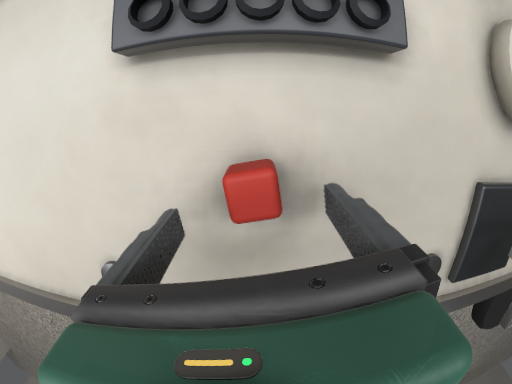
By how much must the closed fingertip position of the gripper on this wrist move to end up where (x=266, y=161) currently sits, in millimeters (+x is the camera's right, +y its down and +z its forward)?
(11, -37, -4)

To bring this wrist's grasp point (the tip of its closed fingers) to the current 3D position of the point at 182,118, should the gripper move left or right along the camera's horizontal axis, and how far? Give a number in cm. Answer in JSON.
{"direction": "left", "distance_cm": 5.5}

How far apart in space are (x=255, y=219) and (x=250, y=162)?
0.04 m

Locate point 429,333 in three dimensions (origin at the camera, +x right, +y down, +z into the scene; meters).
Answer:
(0.037, 0.030, 0.038)

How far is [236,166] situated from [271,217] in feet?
0.15

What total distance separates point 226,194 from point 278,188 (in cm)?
3.5

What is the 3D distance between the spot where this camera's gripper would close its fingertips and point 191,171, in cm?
6.1

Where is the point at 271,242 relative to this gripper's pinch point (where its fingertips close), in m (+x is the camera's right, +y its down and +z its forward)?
(0.017, 0.031, 0.036)

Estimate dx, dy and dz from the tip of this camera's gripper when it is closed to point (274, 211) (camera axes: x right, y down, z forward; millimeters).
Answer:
(16, -1, -15)

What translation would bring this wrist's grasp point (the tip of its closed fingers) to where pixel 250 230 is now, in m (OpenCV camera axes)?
(-0.002, 0.019, 0.032)

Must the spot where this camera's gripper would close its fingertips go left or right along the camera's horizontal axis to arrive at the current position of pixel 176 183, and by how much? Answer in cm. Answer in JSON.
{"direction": "left", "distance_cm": 6.4}

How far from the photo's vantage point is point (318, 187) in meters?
0.20

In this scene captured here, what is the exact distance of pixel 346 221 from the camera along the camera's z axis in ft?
0.43

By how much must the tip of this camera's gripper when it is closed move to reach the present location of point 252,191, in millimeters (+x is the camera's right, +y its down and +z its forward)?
(1, -15, -20)

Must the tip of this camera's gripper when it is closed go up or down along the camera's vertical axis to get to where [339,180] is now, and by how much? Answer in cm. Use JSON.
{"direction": "up", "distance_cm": 2.4}

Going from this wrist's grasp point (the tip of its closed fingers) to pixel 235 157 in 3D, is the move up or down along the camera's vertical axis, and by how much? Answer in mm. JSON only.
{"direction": "up", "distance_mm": 42}

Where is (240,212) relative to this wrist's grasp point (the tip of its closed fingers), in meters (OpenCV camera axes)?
(-0.007, 0.000, -0.015)

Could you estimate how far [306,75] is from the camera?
175 mm

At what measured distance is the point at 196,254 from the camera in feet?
0.74

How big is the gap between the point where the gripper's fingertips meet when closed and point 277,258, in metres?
0.07
